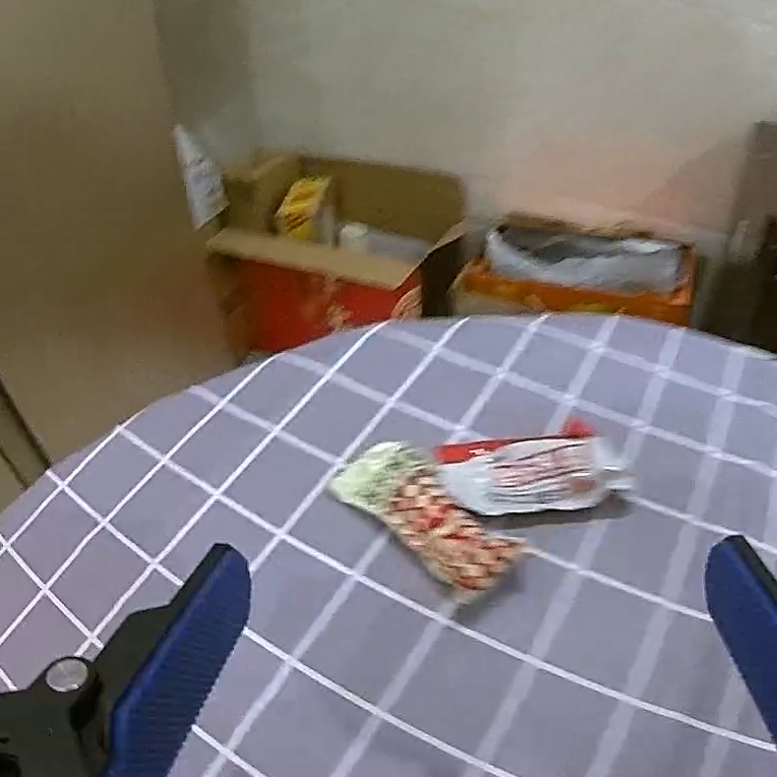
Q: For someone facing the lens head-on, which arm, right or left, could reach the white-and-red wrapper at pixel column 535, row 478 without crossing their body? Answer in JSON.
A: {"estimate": "left"}
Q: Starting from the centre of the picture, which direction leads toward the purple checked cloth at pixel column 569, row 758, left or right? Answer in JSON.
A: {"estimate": "right"}
